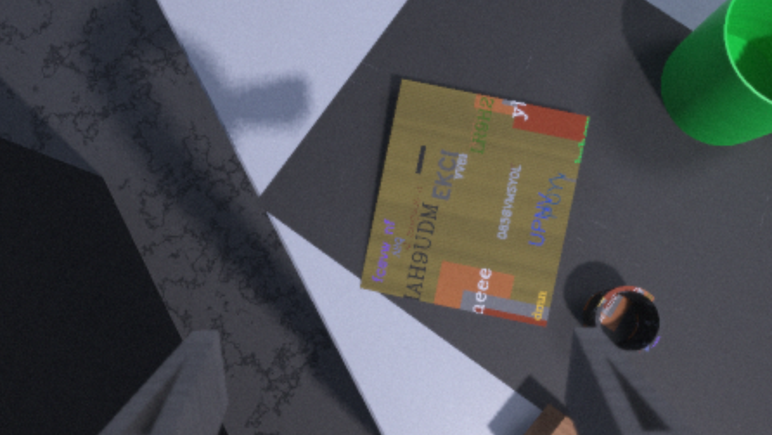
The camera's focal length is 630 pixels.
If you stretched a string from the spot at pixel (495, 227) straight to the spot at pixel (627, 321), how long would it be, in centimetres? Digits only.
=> 10
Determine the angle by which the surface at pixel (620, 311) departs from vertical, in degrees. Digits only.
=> 89
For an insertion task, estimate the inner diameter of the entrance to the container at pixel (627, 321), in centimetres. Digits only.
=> 3
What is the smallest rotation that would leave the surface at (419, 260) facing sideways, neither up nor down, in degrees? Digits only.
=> 81
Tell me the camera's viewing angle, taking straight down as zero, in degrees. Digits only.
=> 7
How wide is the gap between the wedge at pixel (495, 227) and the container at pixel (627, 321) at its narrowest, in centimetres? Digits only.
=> 2
